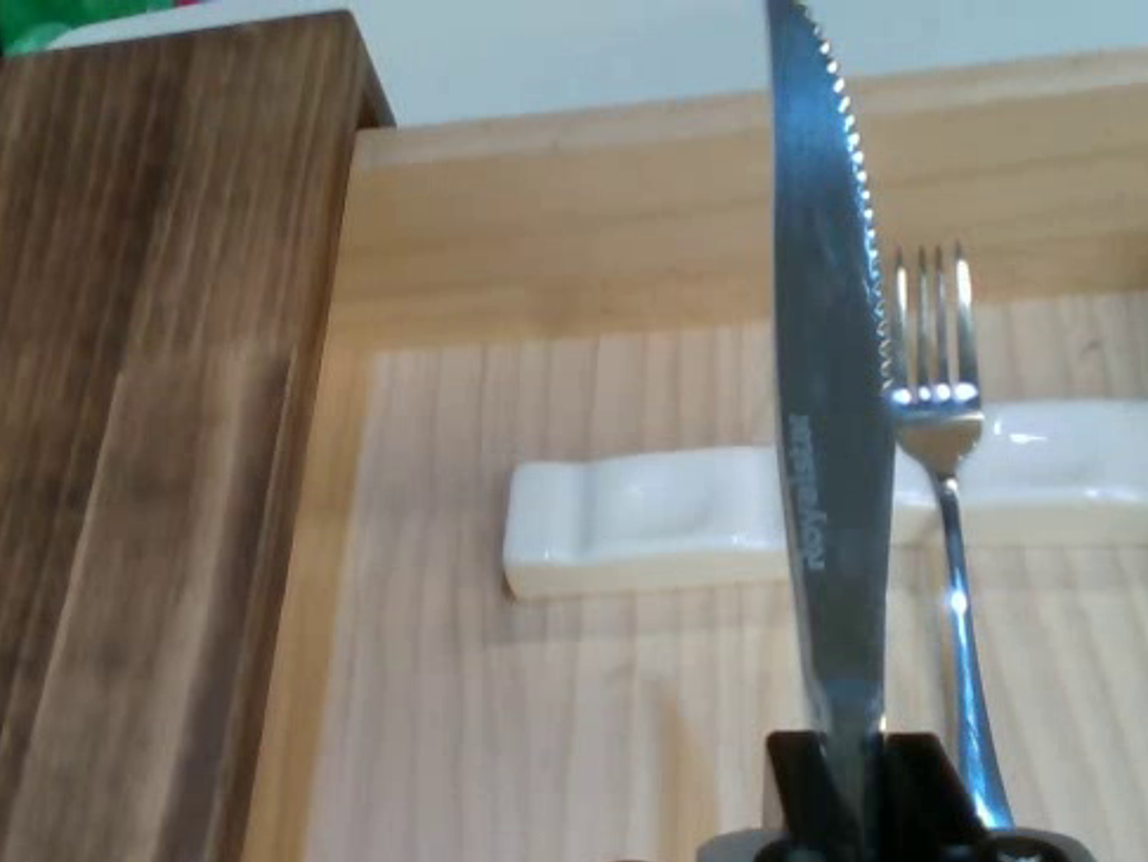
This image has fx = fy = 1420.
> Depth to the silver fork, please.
Its depth is about 436 millimeters.
